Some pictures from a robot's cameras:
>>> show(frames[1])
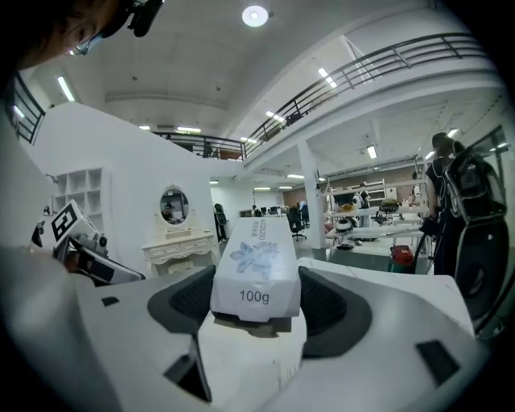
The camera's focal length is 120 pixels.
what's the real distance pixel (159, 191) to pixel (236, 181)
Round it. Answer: About 392 centimeters
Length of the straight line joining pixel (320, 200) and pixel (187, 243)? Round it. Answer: About 247 centimeters
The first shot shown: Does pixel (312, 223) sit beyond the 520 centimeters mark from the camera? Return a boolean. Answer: False
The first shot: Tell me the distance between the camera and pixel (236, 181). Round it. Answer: About 532 centimeters
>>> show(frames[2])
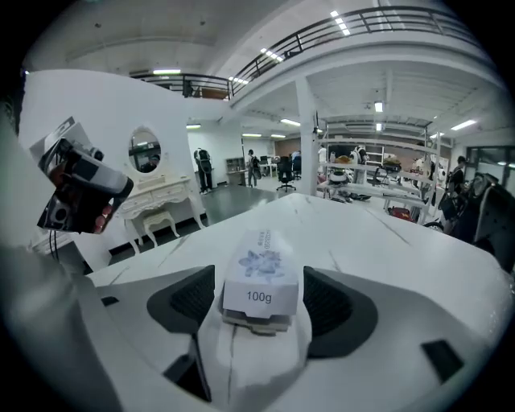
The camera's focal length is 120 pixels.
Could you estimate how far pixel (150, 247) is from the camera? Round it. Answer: About 130 centimeters
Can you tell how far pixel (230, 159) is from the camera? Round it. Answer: About 475 centimeters
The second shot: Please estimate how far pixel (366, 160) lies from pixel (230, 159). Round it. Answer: About 476 centimeters
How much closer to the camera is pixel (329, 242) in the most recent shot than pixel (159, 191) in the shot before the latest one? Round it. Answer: 138 centimeters
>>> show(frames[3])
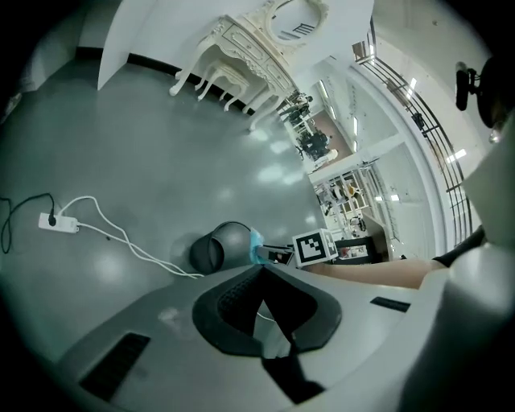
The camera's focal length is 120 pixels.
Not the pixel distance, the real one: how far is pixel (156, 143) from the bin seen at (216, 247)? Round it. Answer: About 69 centimeters
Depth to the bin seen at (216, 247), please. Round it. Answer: About 64 centimeters
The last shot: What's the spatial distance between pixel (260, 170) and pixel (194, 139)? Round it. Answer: About 70 centimeters
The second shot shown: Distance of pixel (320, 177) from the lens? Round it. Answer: About 246 centimeters
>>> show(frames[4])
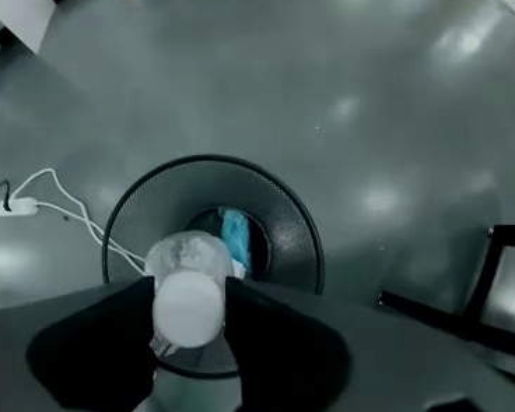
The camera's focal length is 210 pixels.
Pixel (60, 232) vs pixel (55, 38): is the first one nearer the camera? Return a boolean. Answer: True
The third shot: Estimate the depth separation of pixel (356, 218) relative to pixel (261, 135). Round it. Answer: About 65 centimeters
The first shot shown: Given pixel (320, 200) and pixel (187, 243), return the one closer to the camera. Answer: Pixel (187, 243)
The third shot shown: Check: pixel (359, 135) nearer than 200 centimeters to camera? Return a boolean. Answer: False
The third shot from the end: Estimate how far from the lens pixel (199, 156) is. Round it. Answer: About 337 centimeters
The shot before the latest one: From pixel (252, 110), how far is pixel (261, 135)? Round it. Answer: About 42 centimeters
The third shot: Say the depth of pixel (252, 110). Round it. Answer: About 152 centimeters
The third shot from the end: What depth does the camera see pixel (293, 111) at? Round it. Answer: About 353 centimeters
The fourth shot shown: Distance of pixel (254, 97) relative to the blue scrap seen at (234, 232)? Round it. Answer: About 36 centimeters
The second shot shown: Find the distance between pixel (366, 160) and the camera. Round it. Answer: About 263 centimeters
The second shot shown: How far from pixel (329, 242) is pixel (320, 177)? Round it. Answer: About 272 centimeters
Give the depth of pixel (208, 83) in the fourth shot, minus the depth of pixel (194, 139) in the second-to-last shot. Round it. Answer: -22 centimeters
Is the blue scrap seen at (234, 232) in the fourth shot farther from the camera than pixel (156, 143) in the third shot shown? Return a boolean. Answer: False
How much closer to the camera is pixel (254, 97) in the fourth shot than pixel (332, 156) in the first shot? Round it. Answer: 311 centimeters
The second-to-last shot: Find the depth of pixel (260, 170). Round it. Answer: About 126 centimeters
